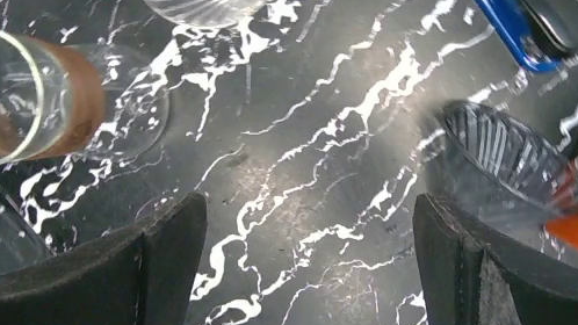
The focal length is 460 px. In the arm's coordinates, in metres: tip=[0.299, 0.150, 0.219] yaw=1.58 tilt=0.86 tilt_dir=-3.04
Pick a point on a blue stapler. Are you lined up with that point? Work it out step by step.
Blue stapler: pixel (533, 11)
Spot straight below the gripper: (343, 163)
Error right in the picture ≈ 0.120 m
Error up in the picture ≈ 0.099 m
Picture right, in the arm's axes = (cos(yaw), sin(yaw)) = (cos(1.58), sin(1.58)) = (-0.009, 1.000)
Picture up, in the arm's axes = (-sin(yaw), cos(yaw)) = (-1.000, -0.009)
Move = error right × picture right + error up × picture up = 0.120 × (-0.009, 1.000) + 0.099 × (-1.000, -0.009) = (-0.100, 0.119) m
Target = tip + move = (0.299, 0.150) + (-0.100, 0.119) = (0.199, 0.269) m
Length of the move = √((-0.100)² + 0.119²) = 0.155 m
Lined up (within 0.02 m)? 0.155 ≥ 0.02, so no
